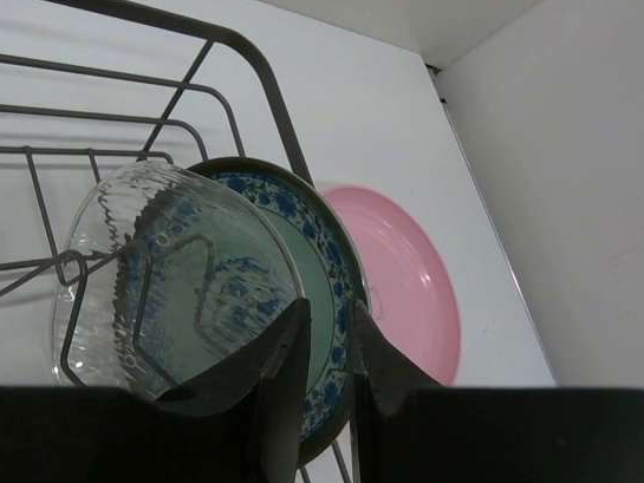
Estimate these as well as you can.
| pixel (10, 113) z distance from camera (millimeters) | 267 |
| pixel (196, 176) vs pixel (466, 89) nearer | pixel (196, 176) |
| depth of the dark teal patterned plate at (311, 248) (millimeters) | 211 |
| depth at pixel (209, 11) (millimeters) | 402 |
